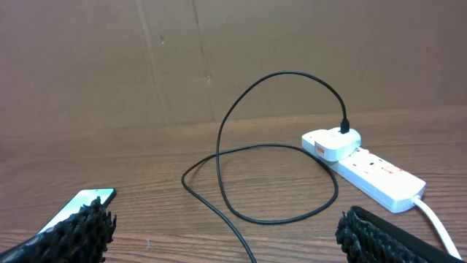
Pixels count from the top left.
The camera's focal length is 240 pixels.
Is the plug at 336,145 still farther away than 0.6 meters along the line the tool tip is pointing? Return JSON.

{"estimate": false}

Is the phone still farther away than 0.4 meters along the line the tool tip is pointing? Return JSON.

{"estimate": false}

The plug at 336,145 sideways from the fingers: how far, in m? Round it. Return JSON. Positive means right.

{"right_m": 0.16}

Relative to my gripper, is the phone on the left or the right? Return JSON.

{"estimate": "left"}

